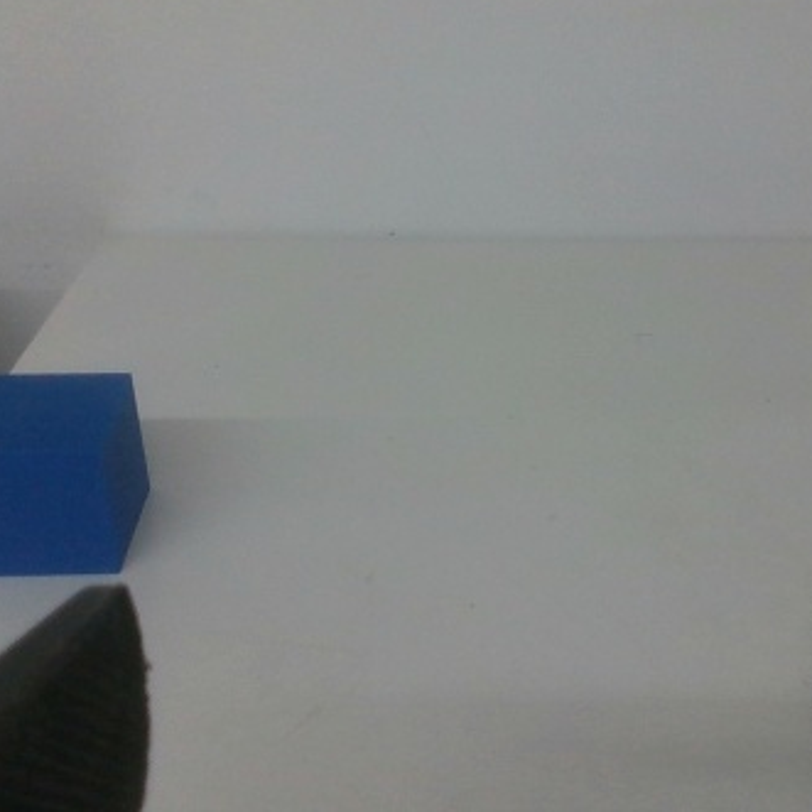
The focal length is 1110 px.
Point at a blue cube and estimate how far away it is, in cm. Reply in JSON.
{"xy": [45, 447], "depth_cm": 36.0}
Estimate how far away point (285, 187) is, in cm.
63.1
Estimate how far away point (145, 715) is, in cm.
11.8
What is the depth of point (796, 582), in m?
0.379
